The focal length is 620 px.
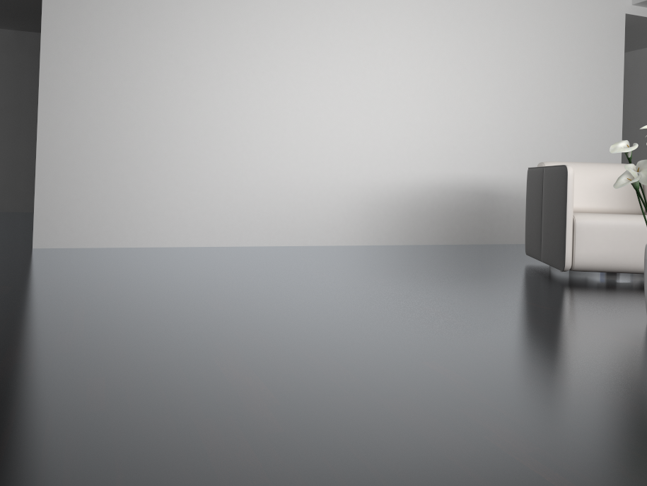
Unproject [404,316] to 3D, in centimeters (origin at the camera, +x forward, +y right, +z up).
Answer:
(250, 32, -29)

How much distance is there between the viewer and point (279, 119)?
4.78m

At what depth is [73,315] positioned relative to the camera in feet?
7.73

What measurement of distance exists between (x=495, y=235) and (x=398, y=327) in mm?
3534

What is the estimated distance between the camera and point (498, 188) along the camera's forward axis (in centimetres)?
555

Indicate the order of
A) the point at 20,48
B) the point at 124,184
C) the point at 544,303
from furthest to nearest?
the point at 20,48 > the point at 124,184 > the point at 544,303

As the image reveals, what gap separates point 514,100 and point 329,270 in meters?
2.90

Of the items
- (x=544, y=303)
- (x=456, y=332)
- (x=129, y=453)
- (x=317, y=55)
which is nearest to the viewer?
(x=129, y=453)

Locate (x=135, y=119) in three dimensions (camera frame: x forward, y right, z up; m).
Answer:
(4.40, -1.35, 0.88)

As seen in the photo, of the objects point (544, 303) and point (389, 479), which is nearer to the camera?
point (389, 479)

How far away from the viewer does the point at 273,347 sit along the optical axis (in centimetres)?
200

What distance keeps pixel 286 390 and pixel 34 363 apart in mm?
715

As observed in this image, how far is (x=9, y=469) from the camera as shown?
116cm

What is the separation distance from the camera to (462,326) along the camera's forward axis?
2.36 meters

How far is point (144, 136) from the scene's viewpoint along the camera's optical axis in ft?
14.6

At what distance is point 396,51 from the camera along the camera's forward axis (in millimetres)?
5063

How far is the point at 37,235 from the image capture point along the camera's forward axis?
14.0 ft

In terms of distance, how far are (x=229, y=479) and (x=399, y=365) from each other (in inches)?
31.7

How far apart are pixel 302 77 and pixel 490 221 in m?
2.13

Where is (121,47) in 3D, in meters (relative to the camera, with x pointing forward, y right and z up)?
(4.31, -1.44, 1.39)

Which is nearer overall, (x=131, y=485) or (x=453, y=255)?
(x=131, y=485)

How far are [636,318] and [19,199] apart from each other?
24.1ft
